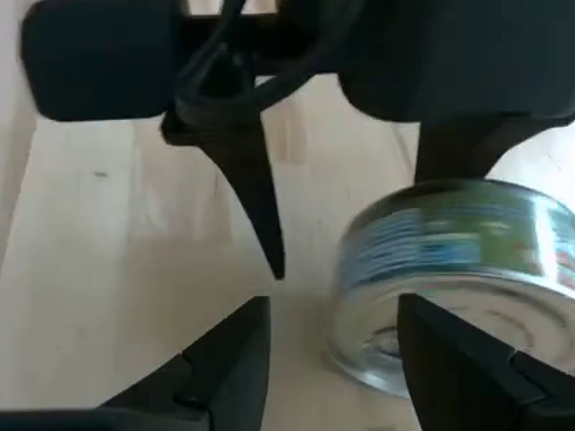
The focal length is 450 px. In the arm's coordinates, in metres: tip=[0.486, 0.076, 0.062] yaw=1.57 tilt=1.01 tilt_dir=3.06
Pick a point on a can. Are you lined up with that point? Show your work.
Can: pixel (476, 289)
Going straight down, the gripper lands at: (305, 406)
Gap right in the image ≈ 0.034 m
Gap up in the image ≈ 0.009 m
Image right, in the arm's axes = (cos(yaw), sin(yaw)) = (cos(1.57), sin(1.57)) = (0.001, 1.000)
Image up, in the arm's axes = (-sin(yaw), cos(yaw)) = (-1.000, 0.001)
Move = gap right × image right + gap up × image up = 0.034 × (0.001, 1.000) + 0.009 × (-1.000, 0.001) = (-0.009, 0.034) m
Target = tip + move = (0.486, 0.076) + (-0.009, 0.034) = (0.477, 0.110) m
Distance to move = √((-0.009)² + 0.034²) = 0.035 m
Lined up (within 0.02 m)? 0.035 ≥ 0.02, so no
